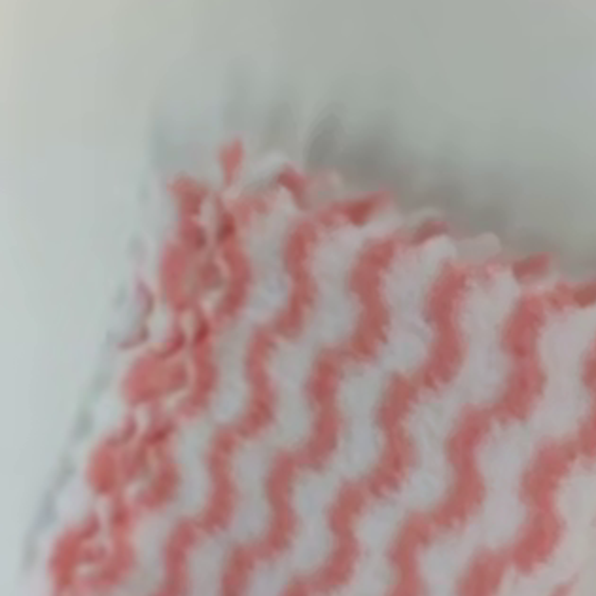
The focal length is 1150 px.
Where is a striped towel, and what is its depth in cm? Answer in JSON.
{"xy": [352, 456], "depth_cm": 23.1}
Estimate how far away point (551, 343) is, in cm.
21.4
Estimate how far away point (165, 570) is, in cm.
25.0
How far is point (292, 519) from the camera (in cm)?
23.6
